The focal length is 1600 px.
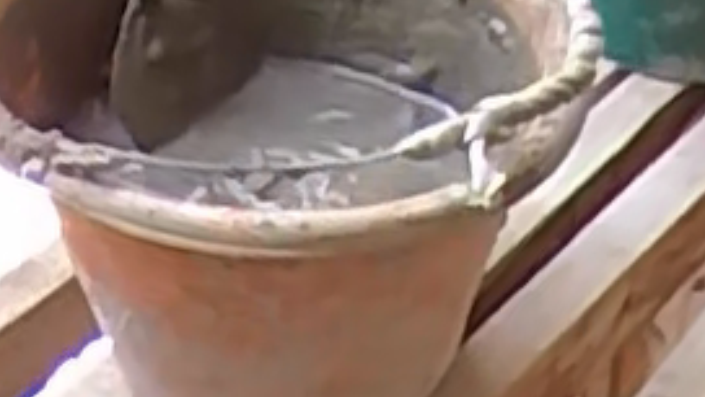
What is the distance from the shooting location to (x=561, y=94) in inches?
22.55

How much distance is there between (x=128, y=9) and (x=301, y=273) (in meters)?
0.21

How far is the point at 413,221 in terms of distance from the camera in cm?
57.8

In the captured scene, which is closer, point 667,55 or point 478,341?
point 478,341

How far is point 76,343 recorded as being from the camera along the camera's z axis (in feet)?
2.63

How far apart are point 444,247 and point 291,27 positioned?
0.22 m

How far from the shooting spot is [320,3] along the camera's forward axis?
77.1cm

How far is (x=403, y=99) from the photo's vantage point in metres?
0.77

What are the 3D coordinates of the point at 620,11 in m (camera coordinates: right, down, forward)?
(0.159, -0.111, 0.947)

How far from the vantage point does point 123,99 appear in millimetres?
790

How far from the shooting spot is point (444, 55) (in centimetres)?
73.7

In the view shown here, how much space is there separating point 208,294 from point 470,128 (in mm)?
134

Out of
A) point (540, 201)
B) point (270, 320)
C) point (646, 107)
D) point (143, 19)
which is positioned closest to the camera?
point (270, 320)

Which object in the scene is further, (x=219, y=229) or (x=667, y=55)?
(x=667, y=55)

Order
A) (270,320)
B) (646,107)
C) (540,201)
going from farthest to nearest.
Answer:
1. (646,107)
2. (540,201)
3. (270,320)

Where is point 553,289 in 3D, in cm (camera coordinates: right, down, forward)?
(10.2, 4.6, 80.5)

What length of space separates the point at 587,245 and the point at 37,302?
279mm

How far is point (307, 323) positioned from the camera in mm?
630

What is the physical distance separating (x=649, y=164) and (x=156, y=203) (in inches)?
15.57

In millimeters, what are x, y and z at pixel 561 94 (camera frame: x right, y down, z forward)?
(75, -37, 573)

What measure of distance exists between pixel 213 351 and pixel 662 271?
0.31 metres

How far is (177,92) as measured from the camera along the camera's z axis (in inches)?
30.01
